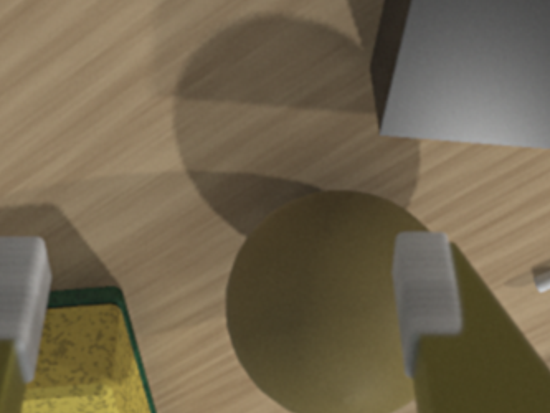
The surface at (493, 85) lies at a distance from the ball @ (322, 306) of about 6 centimeters.
The depth at the surface at (360, 276) is 24 centimeters.
Compared with the surface at (256, 275), the surface at (93, 268) is farther from the lens by 5 centimeters.
The depth of the block @ (542, 32) is 21 centimeters.
In terms of distance to the camera, between the surface at (463, 96) and the surface at (141, 365) the larger belongs to the surface at (141, 365).
